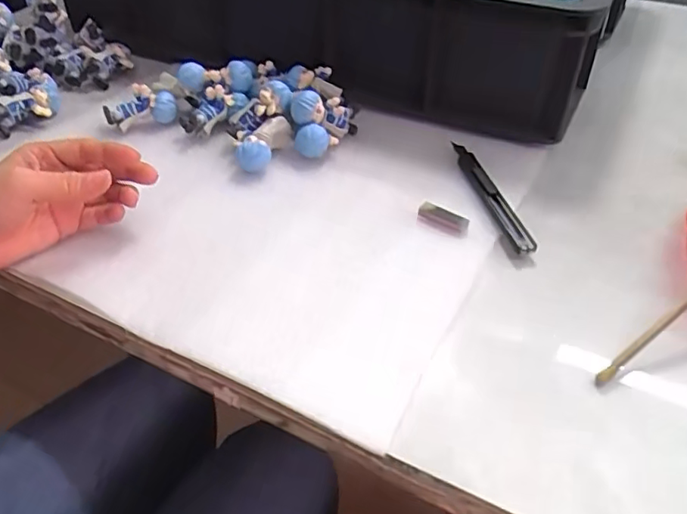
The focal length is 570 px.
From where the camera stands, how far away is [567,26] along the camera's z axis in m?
0.421

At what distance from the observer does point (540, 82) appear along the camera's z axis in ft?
1.620

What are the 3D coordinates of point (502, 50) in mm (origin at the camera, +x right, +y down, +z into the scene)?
(128, -166, 456)

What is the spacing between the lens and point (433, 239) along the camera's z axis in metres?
0.404

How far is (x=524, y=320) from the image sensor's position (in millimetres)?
349

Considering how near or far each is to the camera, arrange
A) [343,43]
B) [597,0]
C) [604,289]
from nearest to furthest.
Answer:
[604,289], [597,0], [343,43]

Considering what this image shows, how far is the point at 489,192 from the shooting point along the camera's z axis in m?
0.430

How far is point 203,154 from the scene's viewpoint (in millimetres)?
488

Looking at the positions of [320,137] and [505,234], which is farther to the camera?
[320,137]

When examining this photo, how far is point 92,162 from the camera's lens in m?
0.388

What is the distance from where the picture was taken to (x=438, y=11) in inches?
17.31

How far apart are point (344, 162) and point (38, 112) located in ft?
0.973

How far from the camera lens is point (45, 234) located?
392 millimetres

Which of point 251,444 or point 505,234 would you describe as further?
point 251,444

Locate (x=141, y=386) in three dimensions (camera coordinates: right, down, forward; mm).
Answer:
(-185, 119, 523)

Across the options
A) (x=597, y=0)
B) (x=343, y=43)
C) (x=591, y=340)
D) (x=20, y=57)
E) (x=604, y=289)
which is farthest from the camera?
(x=20, y=57)

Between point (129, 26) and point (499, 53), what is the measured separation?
1.388 feet

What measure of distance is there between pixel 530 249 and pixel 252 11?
0.365 meters

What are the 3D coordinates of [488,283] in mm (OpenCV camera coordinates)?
(95, 17, 374)

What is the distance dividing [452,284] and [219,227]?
18.5 centimetres

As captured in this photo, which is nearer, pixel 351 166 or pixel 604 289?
pixel 604 289

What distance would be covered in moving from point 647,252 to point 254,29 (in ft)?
1.360

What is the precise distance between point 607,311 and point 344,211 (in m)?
0.197
